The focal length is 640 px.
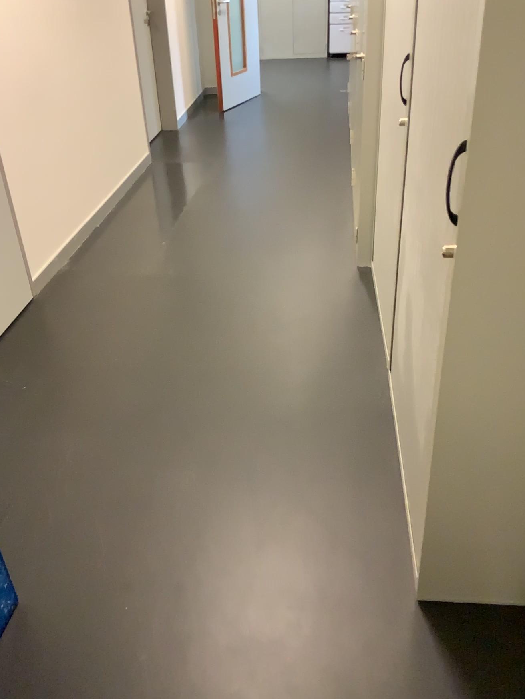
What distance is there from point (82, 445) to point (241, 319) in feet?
3.28

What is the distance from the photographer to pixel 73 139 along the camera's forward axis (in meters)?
3.60

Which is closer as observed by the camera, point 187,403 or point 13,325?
point 187,403

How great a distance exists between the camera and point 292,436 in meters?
2.22

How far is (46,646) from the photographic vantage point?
1592mm

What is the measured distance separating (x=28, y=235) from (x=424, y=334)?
87.4 inches

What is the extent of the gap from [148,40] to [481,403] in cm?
458

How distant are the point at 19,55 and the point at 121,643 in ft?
8.56

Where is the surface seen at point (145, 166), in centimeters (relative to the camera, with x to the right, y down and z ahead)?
(-91, -143, 492)

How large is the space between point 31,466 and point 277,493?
32.8 inches

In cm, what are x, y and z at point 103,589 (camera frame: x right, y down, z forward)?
(-42, 64, 172)

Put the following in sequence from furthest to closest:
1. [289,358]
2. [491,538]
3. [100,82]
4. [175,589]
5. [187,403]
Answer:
[100,82] > [289,358] > [187,403] > [175,589] > [491,538]

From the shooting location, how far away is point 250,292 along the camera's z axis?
3.15m

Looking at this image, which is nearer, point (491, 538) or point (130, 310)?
point (491, 538)

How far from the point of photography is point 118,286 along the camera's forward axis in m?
3.27

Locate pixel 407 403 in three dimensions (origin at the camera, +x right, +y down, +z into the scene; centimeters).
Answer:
(45, 17, 198)

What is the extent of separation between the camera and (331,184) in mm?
4533

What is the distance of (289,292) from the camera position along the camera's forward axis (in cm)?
313

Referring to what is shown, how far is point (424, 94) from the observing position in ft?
5.35

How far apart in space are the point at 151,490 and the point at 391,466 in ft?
2.53

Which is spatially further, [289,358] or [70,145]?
[70,145]

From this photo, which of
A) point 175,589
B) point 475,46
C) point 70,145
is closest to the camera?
point 475,46

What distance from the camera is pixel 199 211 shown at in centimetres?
412
